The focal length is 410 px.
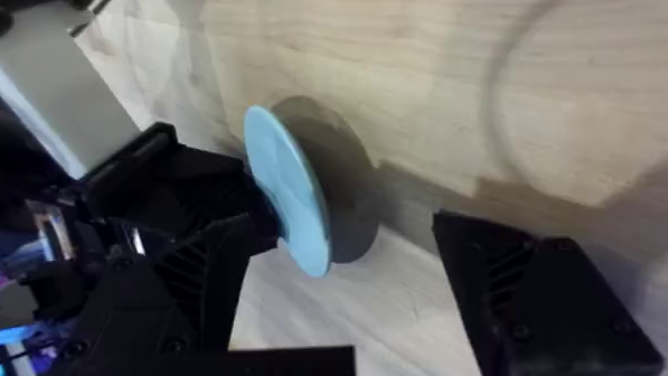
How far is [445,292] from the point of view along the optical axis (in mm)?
217

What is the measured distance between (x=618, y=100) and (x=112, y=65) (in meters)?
0.492

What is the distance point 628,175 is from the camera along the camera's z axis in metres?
0.140

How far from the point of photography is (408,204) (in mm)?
216

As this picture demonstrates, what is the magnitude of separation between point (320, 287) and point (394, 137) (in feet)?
0.473

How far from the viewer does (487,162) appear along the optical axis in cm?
17.6

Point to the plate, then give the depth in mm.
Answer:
(287, 205), 276 mm

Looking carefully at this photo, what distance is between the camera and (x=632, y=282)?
150 mm

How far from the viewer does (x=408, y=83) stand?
0.192 m

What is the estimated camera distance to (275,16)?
0.244 meters

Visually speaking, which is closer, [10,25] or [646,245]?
[646,245]

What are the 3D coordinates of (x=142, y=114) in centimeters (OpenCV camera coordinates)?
(-20.7, -8.0, 44.8)

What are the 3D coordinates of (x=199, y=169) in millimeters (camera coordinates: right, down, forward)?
(-98, -13, 300)

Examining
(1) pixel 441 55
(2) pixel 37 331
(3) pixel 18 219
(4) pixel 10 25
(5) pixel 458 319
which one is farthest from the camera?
(2) pixel 37 331

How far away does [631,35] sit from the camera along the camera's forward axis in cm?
12.7

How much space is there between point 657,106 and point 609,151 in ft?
0.065

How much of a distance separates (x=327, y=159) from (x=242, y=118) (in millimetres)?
91

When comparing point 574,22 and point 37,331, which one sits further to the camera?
point 37,331
